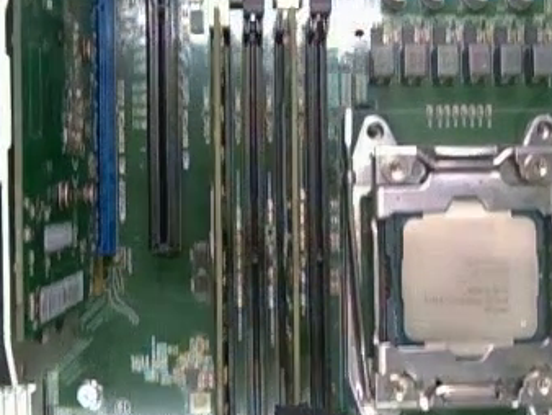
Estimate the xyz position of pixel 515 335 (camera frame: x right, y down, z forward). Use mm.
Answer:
(76, 40, 206)

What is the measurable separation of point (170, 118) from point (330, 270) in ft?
0.231

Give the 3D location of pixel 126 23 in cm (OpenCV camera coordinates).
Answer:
(-4.8, -5.9, 20.6)

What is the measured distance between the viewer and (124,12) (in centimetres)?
20.6

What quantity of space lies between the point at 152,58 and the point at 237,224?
59 mm

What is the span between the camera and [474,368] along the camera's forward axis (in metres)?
0.206

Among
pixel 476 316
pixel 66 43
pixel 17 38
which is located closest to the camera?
pixel 17 38

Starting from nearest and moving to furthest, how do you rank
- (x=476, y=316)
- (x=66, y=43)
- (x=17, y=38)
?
(x=17, y=38) < (x=66, y=43) < (x=476, y=316)

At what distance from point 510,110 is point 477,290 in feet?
0.195

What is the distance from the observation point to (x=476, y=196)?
20.5 centimetres

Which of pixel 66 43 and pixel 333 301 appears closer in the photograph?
pixel 66 43

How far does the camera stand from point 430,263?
204 millimetres

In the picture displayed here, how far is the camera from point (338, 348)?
0.209 m

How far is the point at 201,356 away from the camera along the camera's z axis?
0.686 ft

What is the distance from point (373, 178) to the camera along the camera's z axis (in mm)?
207

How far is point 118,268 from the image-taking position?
0.208 metres

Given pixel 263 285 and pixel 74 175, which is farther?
pixel 263 285

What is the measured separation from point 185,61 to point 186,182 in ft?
0.127

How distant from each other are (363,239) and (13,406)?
120mm

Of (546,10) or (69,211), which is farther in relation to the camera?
(546,10)

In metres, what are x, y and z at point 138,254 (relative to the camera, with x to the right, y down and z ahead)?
(-0.044, 0.015, 0.208)

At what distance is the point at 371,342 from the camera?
207 millimetres

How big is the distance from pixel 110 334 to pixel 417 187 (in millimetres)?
108
